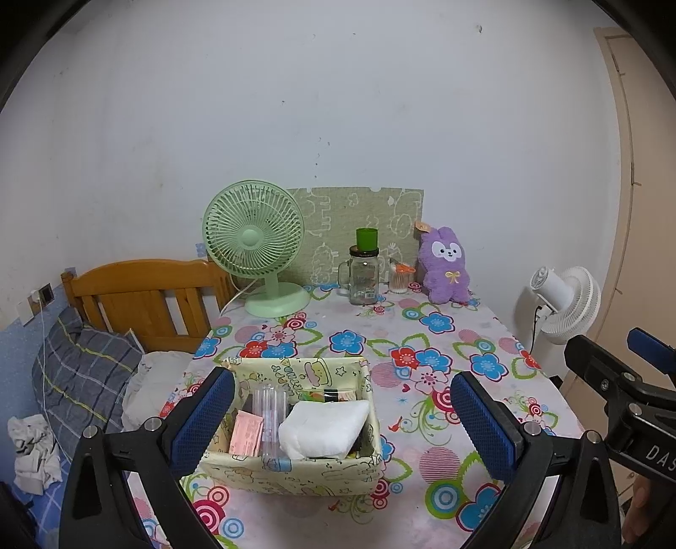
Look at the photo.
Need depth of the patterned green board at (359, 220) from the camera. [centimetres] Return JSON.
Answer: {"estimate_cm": 70.4}
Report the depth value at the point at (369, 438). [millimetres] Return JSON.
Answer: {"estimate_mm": 231}
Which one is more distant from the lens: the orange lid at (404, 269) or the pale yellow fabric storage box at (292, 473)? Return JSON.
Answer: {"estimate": "orange lid"}
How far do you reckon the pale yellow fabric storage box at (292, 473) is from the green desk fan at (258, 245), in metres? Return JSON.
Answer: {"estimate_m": 0.411}
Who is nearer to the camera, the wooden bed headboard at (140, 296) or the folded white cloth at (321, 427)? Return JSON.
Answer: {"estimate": "folded white cloth"}
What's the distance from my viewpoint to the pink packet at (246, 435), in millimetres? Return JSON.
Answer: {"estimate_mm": 263}
